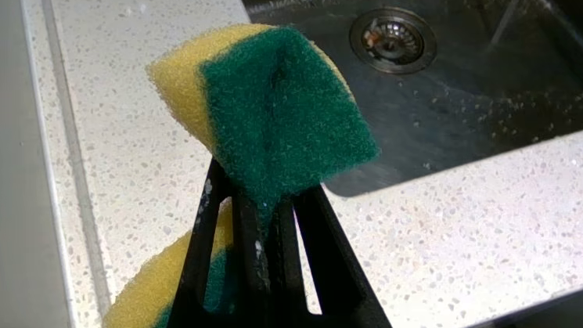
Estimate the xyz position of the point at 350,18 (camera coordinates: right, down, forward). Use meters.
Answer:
(0.076, -0.200, 0.727)

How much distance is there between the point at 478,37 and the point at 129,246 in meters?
0.588

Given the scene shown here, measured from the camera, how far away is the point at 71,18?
14.95 inches

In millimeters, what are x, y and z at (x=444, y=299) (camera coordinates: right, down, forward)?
(89, 81, 319)

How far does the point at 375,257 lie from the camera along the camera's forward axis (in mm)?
326

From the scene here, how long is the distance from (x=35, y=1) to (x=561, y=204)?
15.63 inches

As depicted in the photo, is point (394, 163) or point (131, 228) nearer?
point (131, 228)

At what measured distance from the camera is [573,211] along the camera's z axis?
35.9 cm

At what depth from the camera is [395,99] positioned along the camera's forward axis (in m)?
0.667

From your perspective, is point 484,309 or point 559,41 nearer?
point 484,309

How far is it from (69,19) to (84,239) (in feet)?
0.617

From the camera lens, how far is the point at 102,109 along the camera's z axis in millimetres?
352

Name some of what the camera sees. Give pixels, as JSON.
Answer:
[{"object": "sponge", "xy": [275, 117]}]

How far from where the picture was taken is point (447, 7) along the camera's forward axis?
2.472 ft

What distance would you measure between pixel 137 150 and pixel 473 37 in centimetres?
54.4

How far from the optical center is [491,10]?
75.9cm

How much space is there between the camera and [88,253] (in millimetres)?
289

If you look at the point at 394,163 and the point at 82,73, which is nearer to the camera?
the point at 82,73
